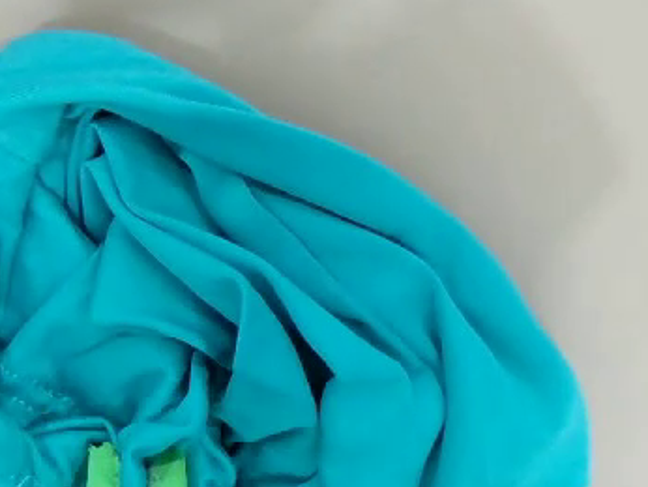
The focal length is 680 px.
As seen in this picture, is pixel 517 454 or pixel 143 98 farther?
pixel 517 454

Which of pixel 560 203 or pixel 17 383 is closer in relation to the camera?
pixel 17 383

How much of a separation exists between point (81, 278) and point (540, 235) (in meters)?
0.105

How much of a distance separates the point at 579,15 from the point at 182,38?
0.088 meters

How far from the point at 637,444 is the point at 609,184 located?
0.268ft

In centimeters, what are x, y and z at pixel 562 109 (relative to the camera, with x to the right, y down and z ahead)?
(5.5, -3.2, 14.9)

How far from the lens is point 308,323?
0.441ft

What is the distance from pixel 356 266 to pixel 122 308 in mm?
48

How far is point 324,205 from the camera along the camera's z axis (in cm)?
13.7

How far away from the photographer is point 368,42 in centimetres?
14.0

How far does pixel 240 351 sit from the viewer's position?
0.431 feet

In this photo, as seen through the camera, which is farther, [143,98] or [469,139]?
[469,139]

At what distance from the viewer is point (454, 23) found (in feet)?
0.463

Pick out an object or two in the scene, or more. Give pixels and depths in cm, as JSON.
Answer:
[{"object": "teal T-shirt", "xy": [244, 326], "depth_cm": 13.1}]

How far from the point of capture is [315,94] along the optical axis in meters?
0.143

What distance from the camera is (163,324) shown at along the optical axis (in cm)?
13.2

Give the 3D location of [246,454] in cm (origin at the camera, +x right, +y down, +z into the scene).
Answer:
(-1.7, 4.7, 14.5)

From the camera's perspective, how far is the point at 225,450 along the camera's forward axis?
0.144m
